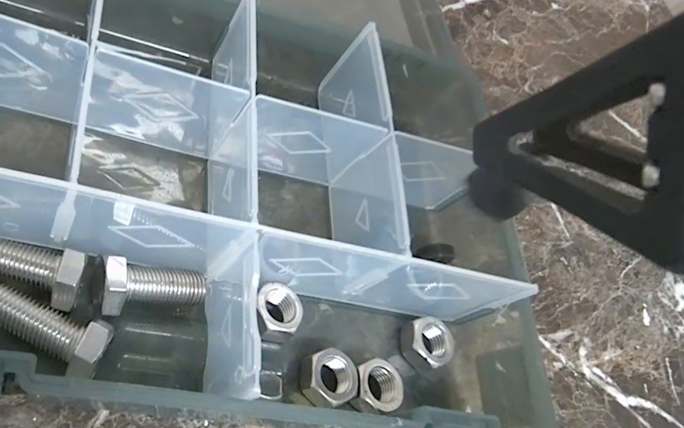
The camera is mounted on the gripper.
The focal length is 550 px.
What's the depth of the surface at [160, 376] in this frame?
I'd estimate 22.4 cm.

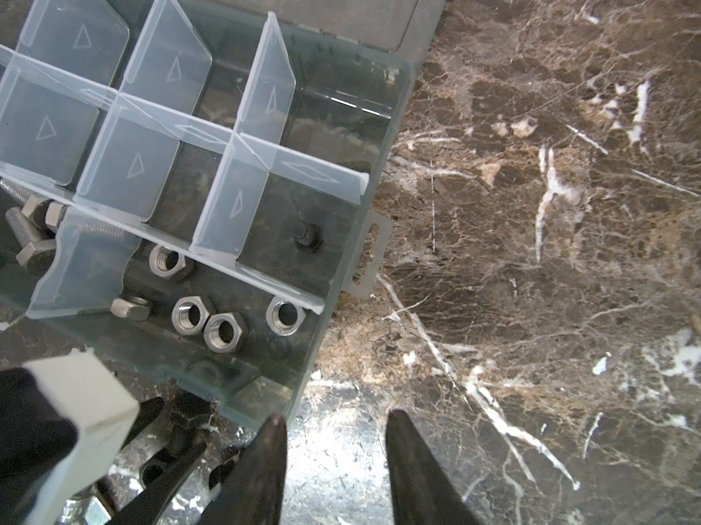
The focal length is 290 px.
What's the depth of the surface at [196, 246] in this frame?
I'd estimate 14.9 cm.

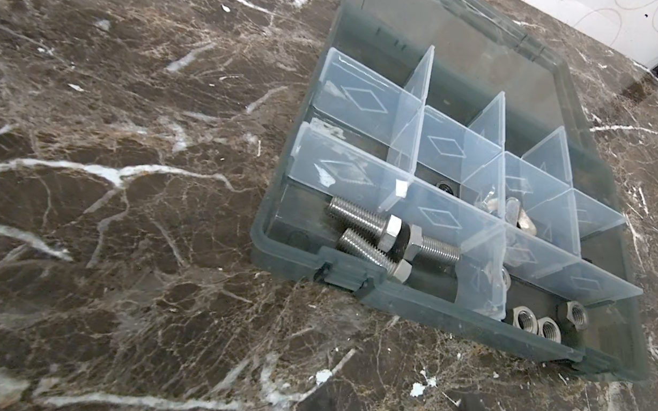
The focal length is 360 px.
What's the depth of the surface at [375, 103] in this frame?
I'd estimate 26.5 cm.

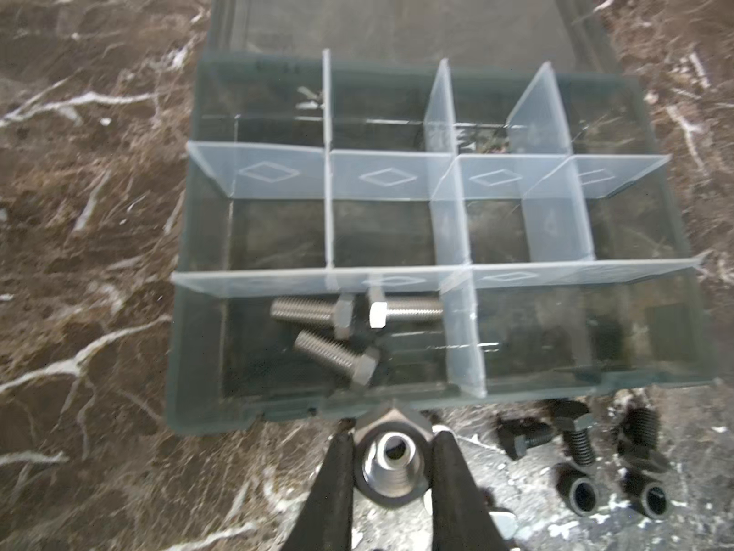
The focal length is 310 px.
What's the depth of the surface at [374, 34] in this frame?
I'd estimate 26.2 cm.

